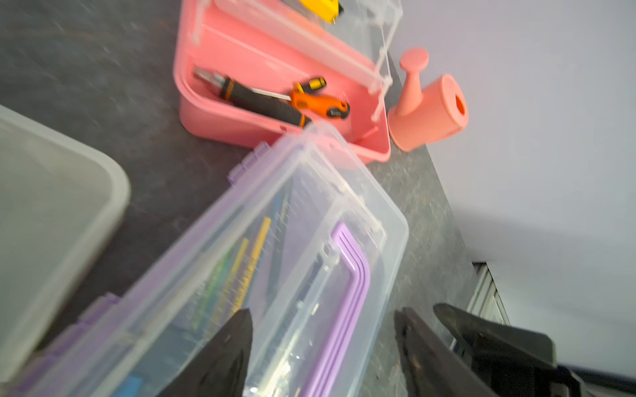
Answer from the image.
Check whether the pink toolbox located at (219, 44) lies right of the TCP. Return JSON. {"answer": false}
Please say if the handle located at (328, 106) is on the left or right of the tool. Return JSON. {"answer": "right"}
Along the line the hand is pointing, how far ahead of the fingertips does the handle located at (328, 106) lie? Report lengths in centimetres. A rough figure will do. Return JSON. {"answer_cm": 29}
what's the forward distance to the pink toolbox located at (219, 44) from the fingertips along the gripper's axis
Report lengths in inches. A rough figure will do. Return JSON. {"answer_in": 10}
